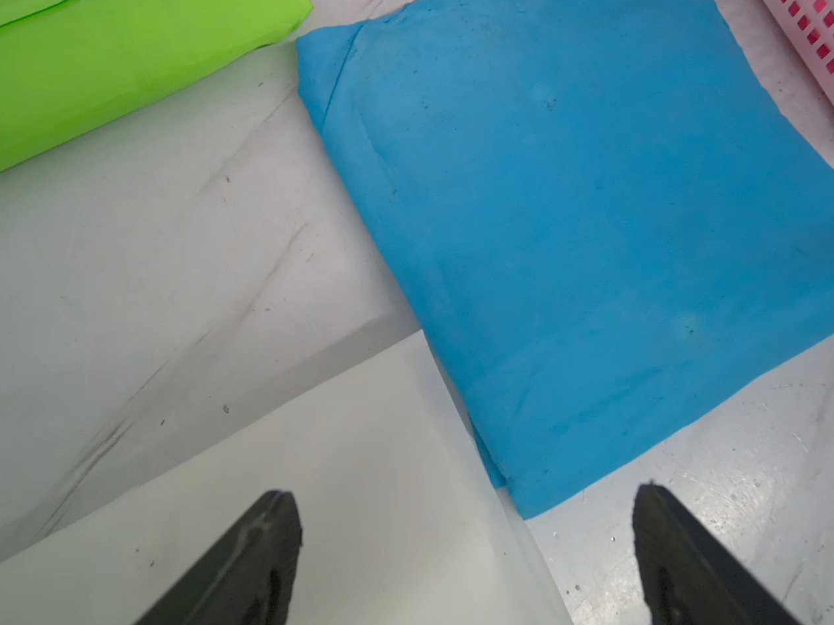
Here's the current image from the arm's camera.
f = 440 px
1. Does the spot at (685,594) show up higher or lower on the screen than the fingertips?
Lower.
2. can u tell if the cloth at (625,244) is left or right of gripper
Right.
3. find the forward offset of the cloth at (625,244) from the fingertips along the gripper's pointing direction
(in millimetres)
Approx. 121 millimetres.
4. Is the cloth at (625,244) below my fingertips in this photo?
No.
